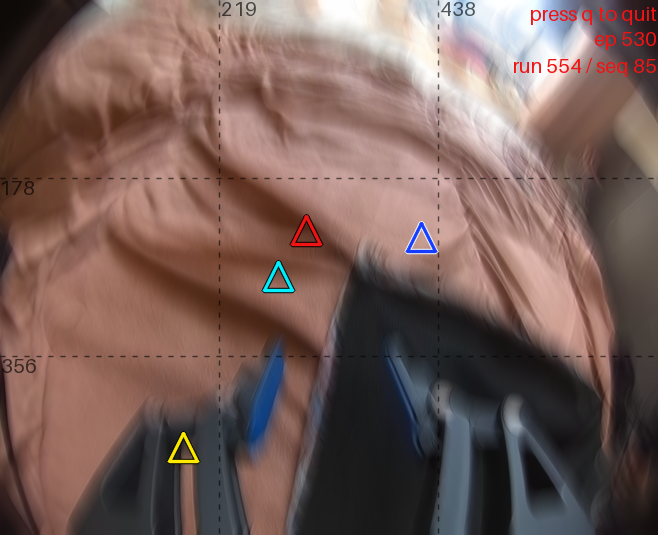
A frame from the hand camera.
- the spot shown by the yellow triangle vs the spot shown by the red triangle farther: the spot shown by the red triangle
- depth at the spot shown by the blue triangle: 25.5 centimeters
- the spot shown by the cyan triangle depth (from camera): 18.5 centimeters
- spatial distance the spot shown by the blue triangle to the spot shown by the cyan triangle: 15.8 centimeters
